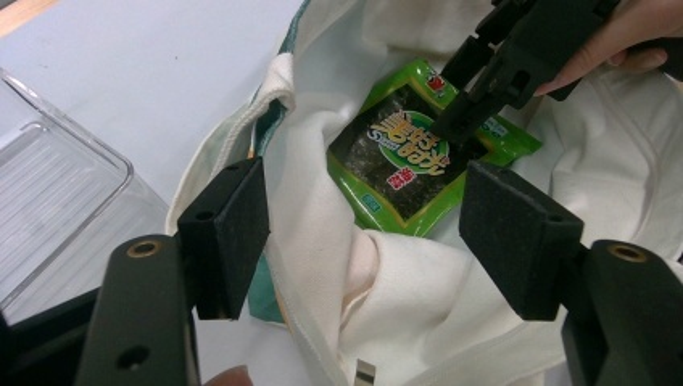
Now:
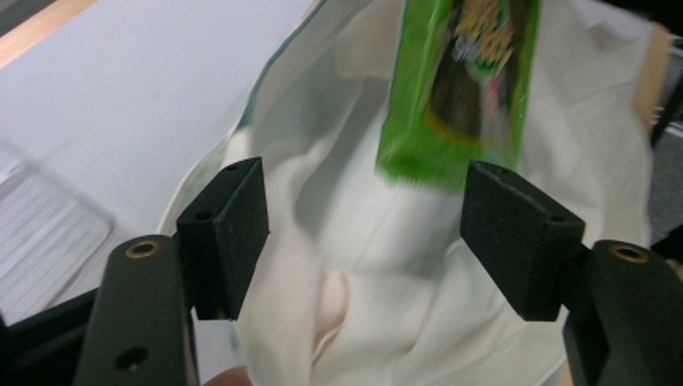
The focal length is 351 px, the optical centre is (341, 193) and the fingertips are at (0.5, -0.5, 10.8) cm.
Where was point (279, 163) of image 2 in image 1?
[309, 113]
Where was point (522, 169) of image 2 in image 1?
[554, 144]
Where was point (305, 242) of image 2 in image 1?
[336, 195]
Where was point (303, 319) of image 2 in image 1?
[333, 277]
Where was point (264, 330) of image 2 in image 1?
[294, 283]
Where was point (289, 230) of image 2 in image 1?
[320, 181]
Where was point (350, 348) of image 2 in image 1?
[379, 313]
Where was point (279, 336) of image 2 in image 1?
[310, 293]
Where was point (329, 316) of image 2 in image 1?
[358, 277]
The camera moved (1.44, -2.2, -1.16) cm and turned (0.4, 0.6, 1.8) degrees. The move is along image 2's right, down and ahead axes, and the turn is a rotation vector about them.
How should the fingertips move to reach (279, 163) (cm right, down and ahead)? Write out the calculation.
In image 1: (309, 113)
Lens distortion: small
Corrected for the turn = (309, 113) rotated by (-0.4, -0.6, -1.8) degrees = (303, 117)
Parallax in y = 117 - 163 = -46 px
Pixels from centre = 117 - 193 = -76 px
Depth = (focal length * move down - pixels from centre * move ahead) / parallax = (351 * (-2.2) - (-76) * (-1.16)) / (-46) = (-772.2 - 88.16) / (-46) = -860.36 / (-46) = 18.7 cm
Right of the camera = (x - centre x) * depth / focal length = (279 - 341) * 18.7 / 351 = -3.3 cm
Down from the camera = (y - centre y) * depth / focal length = (163 - 193) * 18.7 / 351 = -1.6 cm
Offset = (right, down, depth) - fingertips = (-3.3, -1.6, 18.7) - (0.5, -0.5, 10.8) = (-3.8, -1.1, 7.9) cm
Between the fingers? no
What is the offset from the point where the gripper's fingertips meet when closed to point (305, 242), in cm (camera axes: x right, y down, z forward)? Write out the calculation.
In image 1: (336, 195)
Lens distortion: small
Corrected for the turn = (336, 195) rotated by (-0.4, -0.6, -1.8) degrees = (332, 198)
Parallax in y = 198 - 242 = -44 px
Pixels from centre = 198 - 193 = 5 px
Depth = (focal length * move down - pixels from centre * move ahead) / parallax = (351 * (-2.2) - 5 * (-1.16)) / (-44) = (-772.2 - (-5.8)) / (-44) = -766.4 / (-44) = 17.4 cm
Right of the camera = (x - centre x) * depth / focal length = (305 - 341) * 17.4 / 351 = -1.8 cm
Down from the camera = (y - centre y) * depth / focal length = (242 - 193) * 17.4 / 351 = 2.4 cm
Offset = (right, down, depth) - fingertips = (-1.8, 2.4, 17.4) - (0.5, -0.5, 10.8) = (-2.3, 2.9, 6.6) cm
Between the fingers? no
